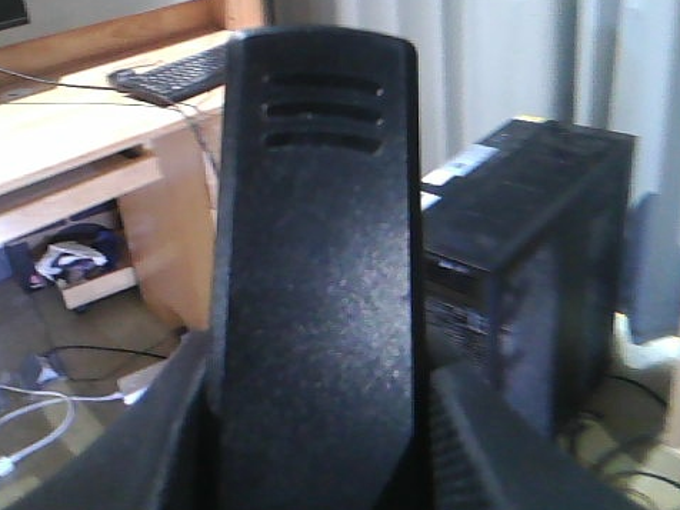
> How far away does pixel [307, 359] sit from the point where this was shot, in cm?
Maybe 10.6 cm.
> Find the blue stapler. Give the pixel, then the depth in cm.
This image doesn't seem to have a blue stapler in it.
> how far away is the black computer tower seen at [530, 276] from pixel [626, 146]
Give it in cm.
Best guess: 35.4 cm.
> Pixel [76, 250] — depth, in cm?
About 194.5 cm from the camera.
